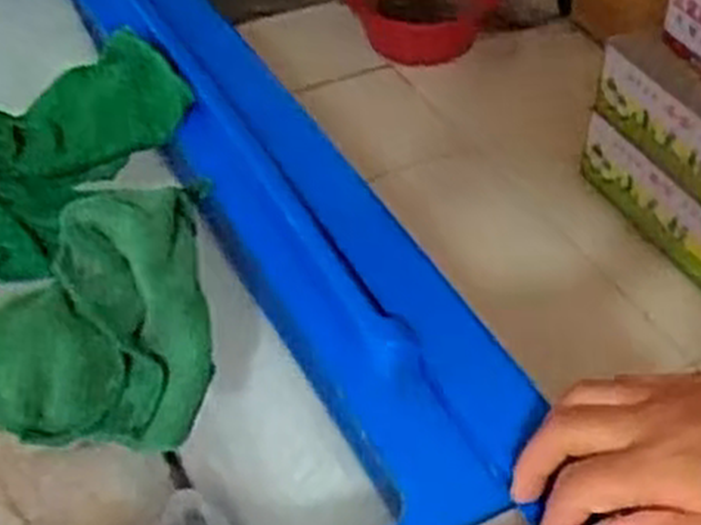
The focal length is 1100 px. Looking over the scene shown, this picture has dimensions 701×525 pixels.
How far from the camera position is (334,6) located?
2.102m

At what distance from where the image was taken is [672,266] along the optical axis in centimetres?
170.1

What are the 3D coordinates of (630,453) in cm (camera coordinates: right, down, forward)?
(11.0, 7.5, 42.9)

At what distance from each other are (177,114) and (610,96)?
3.790 ft

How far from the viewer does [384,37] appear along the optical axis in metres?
2.102

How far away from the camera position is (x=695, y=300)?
5.322 ft

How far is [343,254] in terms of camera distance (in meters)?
0.582

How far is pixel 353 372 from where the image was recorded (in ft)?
1.741

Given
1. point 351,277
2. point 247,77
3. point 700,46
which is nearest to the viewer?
point 351,277

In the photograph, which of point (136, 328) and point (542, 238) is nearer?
point (136, 328)

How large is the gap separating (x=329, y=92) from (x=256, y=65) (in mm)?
1437

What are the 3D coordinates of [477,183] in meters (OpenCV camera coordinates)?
(0.212, -0.132, 1.832)

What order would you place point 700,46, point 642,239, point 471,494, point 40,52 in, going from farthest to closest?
1. point 642,239
2. point 700,46
3. point 40,52
4. point 471,494

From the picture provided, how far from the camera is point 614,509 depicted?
0.427m

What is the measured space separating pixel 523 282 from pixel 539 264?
0.174ft

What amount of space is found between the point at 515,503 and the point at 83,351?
0.205m

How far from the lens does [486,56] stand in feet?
6.865

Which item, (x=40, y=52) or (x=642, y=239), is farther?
(x=642, y=239)

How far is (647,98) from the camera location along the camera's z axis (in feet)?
5.216

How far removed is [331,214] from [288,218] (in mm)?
25

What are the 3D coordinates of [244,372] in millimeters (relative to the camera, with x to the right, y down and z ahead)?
(-65, 67, 683)

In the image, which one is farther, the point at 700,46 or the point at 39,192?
the point at 700,46

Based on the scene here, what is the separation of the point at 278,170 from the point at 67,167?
0.388ft
